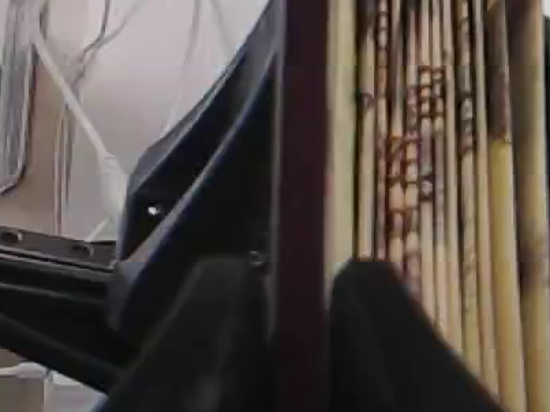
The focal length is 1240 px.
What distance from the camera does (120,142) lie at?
97.3 centimetres

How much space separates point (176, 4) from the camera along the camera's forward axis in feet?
2.773

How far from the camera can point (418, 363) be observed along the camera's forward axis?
95mm

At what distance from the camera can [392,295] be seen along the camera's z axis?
10.8 cm

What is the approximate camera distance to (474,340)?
0.145 metres

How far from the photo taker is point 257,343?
0.106 metres

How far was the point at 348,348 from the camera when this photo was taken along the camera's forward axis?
0.103 m

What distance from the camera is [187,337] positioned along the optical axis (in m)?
0.099
